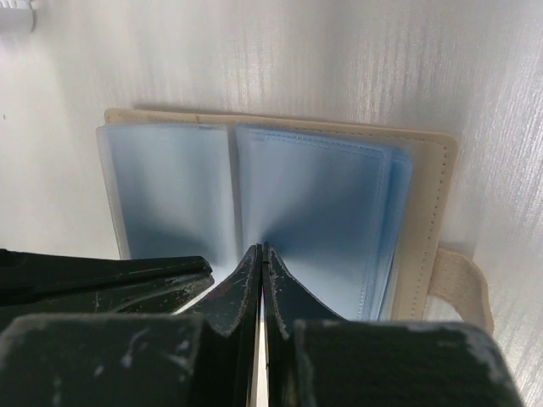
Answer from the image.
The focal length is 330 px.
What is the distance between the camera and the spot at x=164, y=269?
Roughly 0.148 m.
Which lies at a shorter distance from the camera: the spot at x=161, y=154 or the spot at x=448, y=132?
It's the spot at x=448, y=132.
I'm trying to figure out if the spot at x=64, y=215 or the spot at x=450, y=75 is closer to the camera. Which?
Going with the spot at x=450, y=75.
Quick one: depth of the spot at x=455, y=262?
Roughly 0.117 m.
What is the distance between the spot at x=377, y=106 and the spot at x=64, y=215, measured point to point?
My estimate is 0.248 m.
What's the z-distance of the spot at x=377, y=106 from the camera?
Somewhere near 0.111 m.
